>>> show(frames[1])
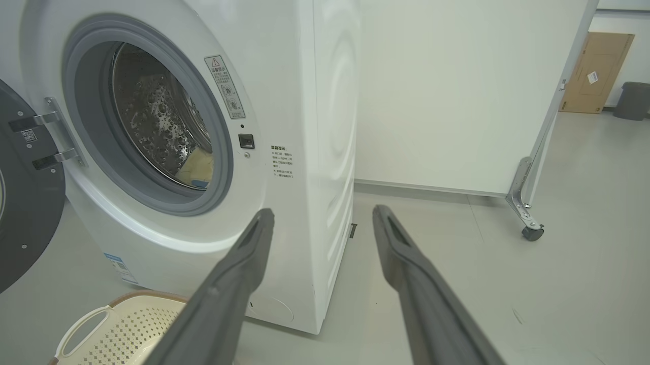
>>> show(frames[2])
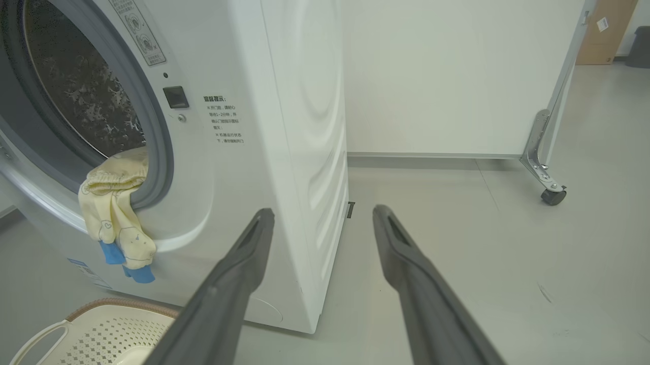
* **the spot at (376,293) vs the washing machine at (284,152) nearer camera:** the washing machine at (284,152)
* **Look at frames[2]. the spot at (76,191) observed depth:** 39.9 cm
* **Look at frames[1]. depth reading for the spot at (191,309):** 6.4 cm
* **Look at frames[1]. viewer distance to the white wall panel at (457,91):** 79.8 cm
